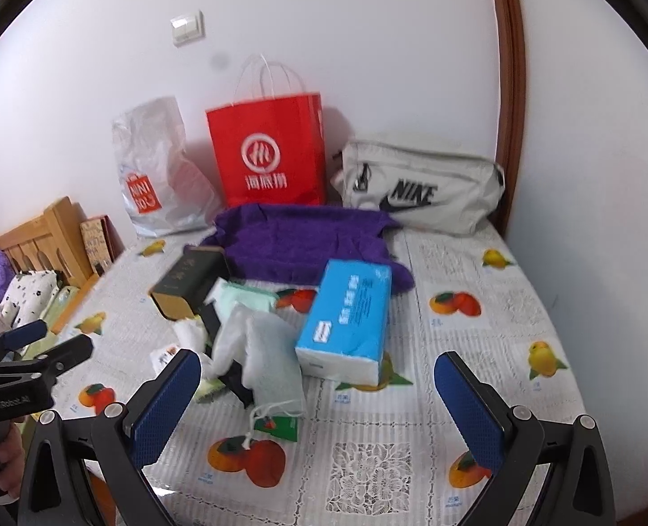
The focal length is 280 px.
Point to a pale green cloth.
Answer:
(245, 300)

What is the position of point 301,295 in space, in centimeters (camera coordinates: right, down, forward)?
(-3.5, 4.9, 42.0)

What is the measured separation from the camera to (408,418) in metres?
0.249

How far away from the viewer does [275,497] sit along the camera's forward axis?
0.186 metres

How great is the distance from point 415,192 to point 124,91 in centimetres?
85.5

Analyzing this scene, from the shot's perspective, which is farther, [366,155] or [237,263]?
[366,155]

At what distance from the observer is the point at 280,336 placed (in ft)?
0.899

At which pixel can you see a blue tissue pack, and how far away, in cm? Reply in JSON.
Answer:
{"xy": [348, 322], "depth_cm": 29.3}

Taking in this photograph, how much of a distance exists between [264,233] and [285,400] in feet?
1.286

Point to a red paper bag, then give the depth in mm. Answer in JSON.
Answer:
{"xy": [268, 148], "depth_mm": 533}

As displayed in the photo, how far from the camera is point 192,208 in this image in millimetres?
576

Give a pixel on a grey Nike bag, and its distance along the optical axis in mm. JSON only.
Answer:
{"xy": [420, 188], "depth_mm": 514}

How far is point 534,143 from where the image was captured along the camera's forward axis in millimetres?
481

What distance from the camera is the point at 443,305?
38.0 cm

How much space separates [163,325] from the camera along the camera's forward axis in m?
0.377

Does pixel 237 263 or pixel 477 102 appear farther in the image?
pixel 477 102

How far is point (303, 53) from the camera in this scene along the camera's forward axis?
0.514 m

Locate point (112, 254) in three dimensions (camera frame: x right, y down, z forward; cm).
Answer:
(-79.1, -4.2, 80.7)

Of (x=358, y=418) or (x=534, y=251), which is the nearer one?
(x=358, y=418)

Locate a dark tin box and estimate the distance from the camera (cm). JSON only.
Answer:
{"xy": [187, 282], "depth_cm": 36.1}

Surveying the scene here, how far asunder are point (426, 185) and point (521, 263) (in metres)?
0.369

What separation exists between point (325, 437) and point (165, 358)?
240 mm

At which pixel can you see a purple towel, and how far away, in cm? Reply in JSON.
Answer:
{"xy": [303, 242], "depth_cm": 53.0}
